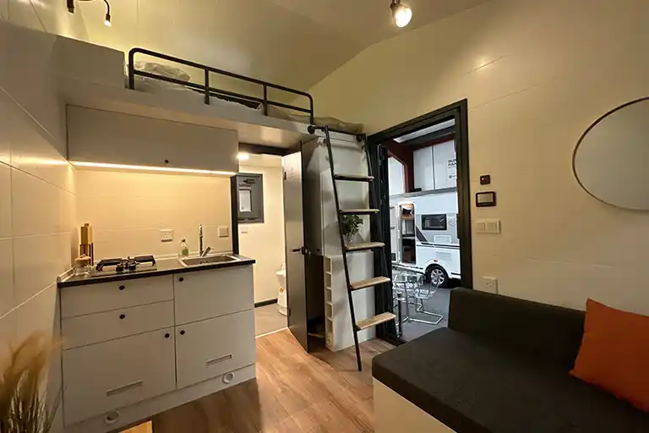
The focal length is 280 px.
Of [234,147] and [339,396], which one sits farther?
[234,147]

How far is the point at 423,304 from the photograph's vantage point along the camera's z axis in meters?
4.13

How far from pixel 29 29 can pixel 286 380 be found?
258 cm

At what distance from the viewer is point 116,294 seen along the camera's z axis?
1793mm

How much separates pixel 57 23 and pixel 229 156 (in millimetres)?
1263

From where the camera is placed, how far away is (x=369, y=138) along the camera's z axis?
2.96m

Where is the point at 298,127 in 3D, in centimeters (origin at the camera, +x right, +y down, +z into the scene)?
(-24, -82, 257)

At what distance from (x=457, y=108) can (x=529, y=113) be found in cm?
51

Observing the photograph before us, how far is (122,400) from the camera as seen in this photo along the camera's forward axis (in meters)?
1.81

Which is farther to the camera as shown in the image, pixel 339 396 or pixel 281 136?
pixel 281 136

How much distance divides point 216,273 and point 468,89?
2345 millimetres

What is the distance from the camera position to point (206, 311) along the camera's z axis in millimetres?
2100

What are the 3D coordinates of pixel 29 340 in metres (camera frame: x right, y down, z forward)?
(-0.68, 0.29, 0.65)

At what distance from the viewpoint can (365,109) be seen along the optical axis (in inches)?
119

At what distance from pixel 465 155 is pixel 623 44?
932 millimetres

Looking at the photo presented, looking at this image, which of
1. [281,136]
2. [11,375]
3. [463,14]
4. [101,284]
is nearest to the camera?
[11,375]

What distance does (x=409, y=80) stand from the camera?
8.32ft

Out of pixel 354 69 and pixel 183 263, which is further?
pixel 354 69

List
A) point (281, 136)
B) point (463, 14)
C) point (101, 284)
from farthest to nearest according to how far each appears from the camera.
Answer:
1. point (281, 136)
2. point (463, 14)
3. point (101, 284)

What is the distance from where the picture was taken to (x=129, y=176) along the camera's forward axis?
2.38m

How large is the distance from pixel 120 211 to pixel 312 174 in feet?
5.54

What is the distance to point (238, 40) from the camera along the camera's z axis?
2625mm

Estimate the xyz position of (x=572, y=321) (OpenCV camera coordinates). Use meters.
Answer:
(1.33, 0.56, 1.51)
